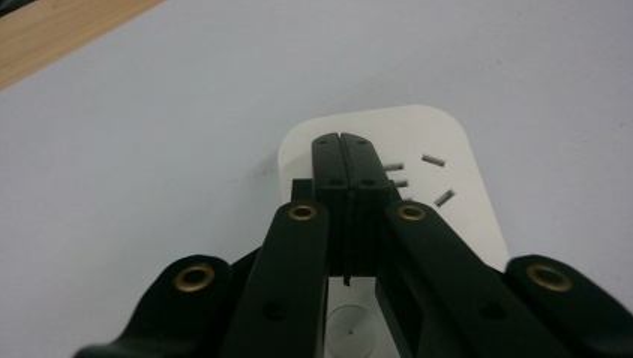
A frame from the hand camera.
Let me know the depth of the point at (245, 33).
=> about 189 mm
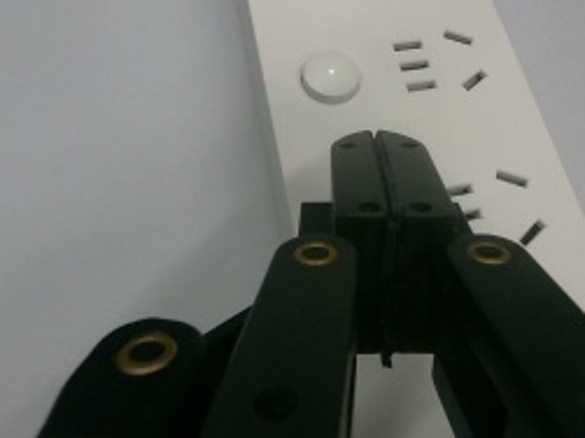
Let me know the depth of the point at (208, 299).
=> about 139 mm
